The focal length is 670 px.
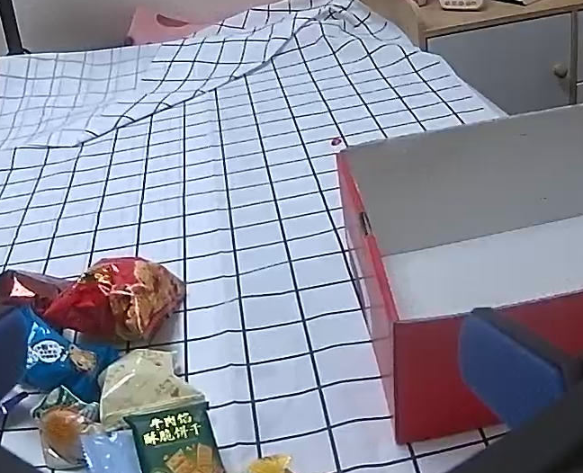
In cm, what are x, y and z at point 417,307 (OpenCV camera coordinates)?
(10.0, 5.7, 52.6)

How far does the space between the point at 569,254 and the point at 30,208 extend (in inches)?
23.07

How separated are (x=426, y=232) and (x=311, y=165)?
0.692 feet

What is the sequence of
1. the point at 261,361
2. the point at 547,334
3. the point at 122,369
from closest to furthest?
1. the point at 547,334
2. the point at 122,369
3. the point at 261,361

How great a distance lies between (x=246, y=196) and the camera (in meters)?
0.711

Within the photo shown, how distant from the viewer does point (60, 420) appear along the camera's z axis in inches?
16.71

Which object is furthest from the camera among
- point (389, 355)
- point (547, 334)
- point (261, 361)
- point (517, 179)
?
point (517, 179)

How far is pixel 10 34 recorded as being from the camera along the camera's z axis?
1.028 meters

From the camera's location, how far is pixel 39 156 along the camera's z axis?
2.841 ft

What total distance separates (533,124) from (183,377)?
35.0cm

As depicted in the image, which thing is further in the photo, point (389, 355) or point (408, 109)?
point (408, 109)

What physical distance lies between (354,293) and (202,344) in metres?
0.131

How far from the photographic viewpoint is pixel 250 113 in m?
0.892

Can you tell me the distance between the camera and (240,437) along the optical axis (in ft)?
1.452

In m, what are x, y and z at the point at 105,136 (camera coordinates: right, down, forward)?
(-0.256, -0.136, 0.892)

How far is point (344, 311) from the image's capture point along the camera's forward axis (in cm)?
54.0

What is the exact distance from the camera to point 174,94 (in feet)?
3.203

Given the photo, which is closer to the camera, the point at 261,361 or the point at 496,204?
the point at 261,361

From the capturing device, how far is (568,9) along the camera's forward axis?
104.0cm

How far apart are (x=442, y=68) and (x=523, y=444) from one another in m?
0.905

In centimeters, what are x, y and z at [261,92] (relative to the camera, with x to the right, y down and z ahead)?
(-4.3, -20.8, 95.5)

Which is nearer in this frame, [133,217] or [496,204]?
[496,204]

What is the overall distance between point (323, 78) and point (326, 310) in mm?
513
